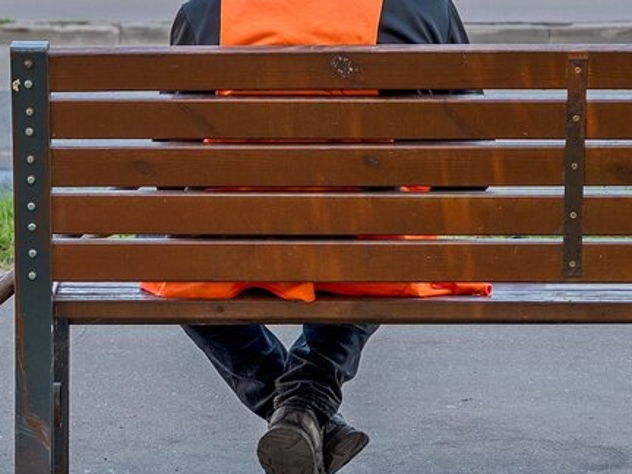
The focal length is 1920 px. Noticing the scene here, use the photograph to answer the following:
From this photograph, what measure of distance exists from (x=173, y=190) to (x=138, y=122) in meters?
0.28

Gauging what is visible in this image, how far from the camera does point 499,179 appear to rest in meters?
3.87

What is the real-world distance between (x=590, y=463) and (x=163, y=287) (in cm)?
130

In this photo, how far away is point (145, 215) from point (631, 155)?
967 mm

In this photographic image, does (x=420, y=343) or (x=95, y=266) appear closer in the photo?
(x=95, y=266)

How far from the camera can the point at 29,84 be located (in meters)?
3.75

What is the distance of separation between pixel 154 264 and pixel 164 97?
34 cm

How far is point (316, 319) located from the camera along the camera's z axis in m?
3.92

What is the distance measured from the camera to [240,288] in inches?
157

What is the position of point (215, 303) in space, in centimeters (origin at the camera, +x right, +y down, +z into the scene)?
(-20, 14, 392)

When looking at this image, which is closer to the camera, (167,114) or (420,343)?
(167,114)

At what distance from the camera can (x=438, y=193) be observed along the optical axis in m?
3.90

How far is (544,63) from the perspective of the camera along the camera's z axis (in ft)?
12.6

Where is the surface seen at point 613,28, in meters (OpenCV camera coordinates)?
(2.34, -1.65, 15.47)

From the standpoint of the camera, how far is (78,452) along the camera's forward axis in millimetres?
4771

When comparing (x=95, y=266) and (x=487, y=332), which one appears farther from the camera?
(x=487, y=332)

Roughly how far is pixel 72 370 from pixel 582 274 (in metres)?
2.04

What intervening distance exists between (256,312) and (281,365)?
1.93ft

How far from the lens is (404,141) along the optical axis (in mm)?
3963

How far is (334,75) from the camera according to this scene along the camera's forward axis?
3.79 metres

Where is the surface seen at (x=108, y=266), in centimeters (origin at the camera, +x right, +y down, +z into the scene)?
(-41, 6, 381)
